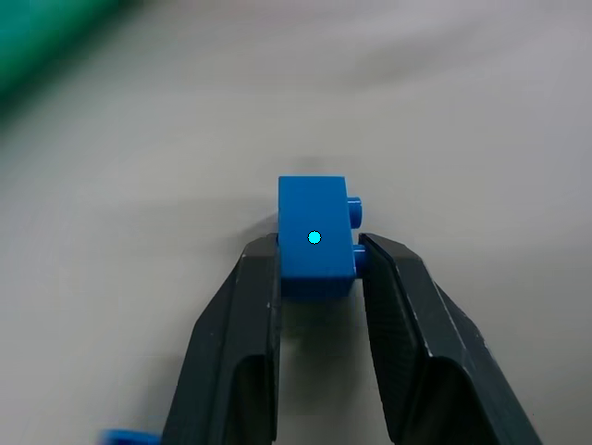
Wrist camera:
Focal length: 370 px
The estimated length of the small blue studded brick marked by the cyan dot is 0.034 meters.
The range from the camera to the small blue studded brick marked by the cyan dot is 0.091 meters.
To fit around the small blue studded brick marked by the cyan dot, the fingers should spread 0.019 meters.
